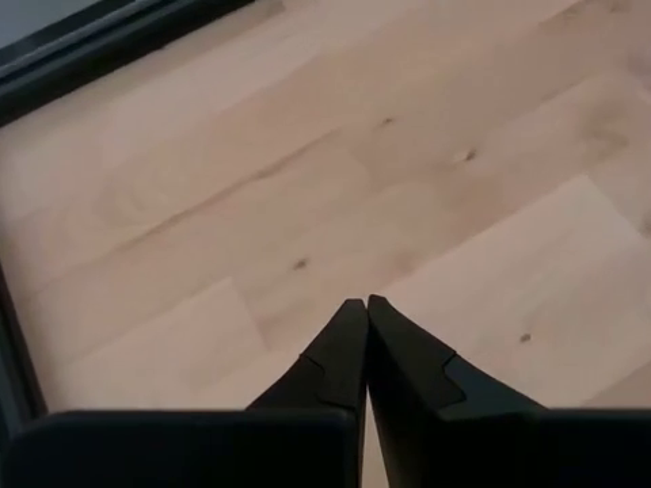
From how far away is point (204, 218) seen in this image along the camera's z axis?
0.802ft

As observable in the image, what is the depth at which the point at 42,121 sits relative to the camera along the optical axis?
0.894 ft

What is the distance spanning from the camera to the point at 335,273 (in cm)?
23.0

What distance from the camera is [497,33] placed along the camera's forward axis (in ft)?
0.887

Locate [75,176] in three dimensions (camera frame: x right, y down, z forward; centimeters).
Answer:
(-14.8, -4.0, 25.8)

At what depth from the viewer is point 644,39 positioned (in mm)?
262

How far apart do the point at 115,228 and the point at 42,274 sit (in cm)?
4.7

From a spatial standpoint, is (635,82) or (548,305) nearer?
(548,305)

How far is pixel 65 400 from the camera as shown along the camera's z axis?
219 mm

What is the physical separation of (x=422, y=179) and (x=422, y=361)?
0.183m

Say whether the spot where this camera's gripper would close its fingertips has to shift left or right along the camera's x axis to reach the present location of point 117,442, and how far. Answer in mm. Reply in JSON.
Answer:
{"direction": "left", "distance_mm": 26}

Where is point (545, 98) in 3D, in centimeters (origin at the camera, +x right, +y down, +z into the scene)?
(12.8, -8.5, 25.4)

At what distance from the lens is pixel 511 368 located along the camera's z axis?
0.688 feet

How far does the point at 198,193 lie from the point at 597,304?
0.715ft

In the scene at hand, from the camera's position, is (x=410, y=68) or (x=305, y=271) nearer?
(x=305, y=271)

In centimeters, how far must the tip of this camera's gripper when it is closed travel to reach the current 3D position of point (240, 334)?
12.8

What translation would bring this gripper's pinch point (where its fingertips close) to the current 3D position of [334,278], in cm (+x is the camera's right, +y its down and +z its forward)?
(-0.5, -0.2, 12.0)

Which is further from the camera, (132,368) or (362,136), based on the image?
(362,136)

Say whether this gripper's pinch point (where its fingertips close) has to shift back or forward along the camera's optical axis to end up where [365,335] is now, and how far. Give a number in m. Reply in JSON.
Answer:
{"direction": "back", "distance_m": 0.023}

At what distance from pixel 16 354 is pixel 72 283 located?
0.141ft

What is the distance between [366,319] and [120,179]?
0.214 m

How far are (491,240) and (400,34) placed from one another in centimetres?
14.2

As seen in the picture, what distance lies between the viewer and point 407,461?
7.2cm

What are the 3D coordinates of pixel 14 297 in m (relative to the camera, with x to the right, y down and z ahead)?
(-0.171, 0.029, 0.238)

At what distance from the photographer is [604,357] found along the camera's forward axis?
0.685 ft
